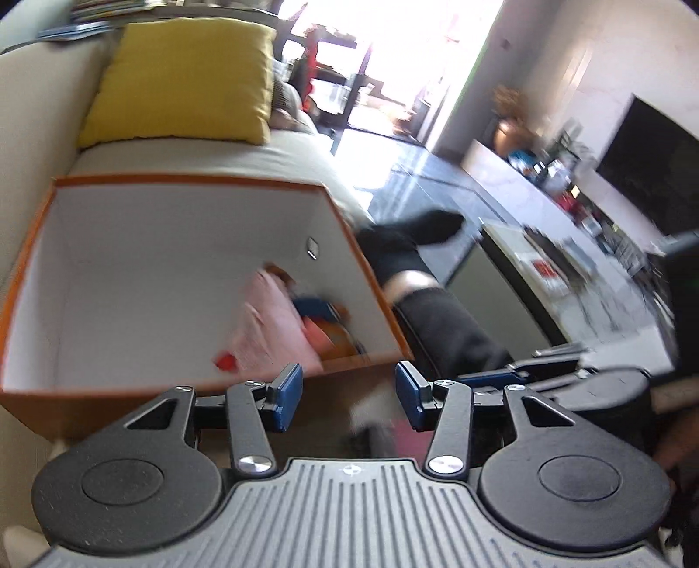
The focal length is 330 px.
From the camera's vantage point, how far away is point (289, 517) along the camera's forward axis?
1.85 inches

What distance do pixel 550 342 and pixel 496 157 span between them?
2.074 metres

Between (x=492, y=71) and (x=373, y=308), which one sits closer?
(x=373, y=308)

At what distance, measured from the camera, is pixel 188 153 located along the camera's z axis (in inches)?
21.21

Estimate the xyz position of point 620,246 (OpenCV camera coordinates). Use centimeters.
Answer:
(165.4, -30.6, 147.6)

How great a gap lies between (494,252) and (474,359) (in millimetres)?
518

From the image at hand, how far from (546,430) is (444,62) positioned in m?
3.075

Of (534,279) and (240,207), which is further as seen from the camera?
(534,279)

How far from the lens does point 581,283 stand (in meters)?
0.722

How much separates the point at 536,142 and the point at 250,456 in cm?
273.6

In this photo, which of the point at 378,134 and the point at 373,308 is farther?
the point at 378,134

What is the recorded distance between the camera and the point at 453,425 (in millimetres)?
76

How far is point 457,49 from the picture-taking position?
204.1 centimetres

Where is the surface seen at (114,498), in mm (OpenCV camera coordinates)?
(-45, 39, 42)

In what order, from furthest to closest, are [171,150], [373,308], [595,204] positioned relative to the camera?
[595,204]
[171,150]
[373,308]

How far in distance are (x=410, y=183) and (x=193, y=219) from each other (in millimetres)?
1898

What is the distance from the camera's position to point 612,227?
1.531 meters

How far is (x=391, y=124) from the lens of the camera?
266.1 cm

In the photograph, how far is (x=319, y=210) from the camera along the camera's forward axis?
333 mm

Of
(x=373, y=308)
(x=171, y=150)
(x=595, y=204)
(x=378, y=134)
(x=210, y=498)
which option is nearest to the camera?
(x=210, y=498)

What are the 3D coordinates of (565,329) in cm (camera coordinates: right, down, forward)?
(43.4, 6.6, 55.2)

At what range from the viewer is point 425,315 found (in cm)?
34.1

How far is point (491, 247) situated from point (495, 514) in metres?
0.783
